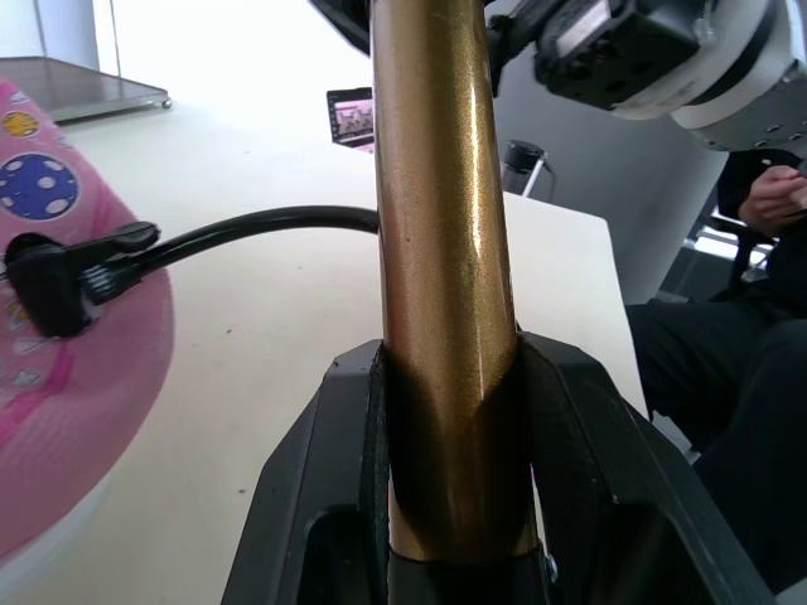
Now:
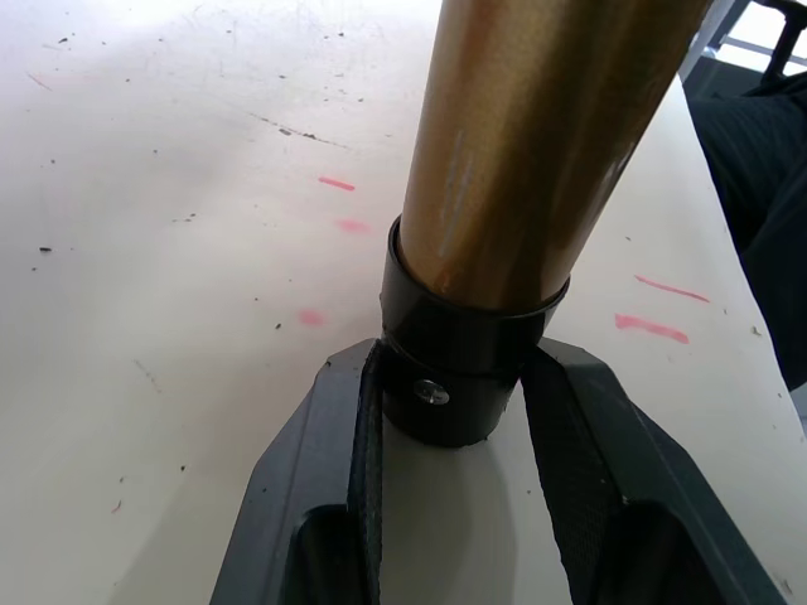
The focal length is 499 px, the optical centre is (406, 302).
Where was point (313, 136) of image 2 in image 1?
hidden
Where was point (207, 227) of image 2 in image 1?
hidden
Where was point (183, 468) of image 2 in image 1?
out of view
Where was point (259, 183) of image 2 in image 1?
hidden
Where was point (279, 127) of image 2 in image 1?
hidden
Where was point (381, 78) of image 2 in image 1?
hidden
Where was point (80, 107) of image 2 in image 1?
[241, 393]
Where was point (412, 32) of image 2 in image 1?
hidden
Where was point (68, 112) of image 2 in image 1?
[235, 397]
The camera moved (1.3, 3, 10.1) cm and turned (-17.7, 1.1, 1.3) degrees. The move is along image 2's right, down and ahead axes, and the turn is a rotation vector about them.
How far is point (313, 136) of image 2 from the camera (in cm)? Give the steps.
Match in image 1: hidden, so can't triangulate
Estimated depth ≈ 17.0 cm
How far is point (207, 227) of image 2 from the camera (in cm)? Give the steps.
Match in image 1: hidden, so can't triangulate
Estimated depth ≈ 12.9 cm
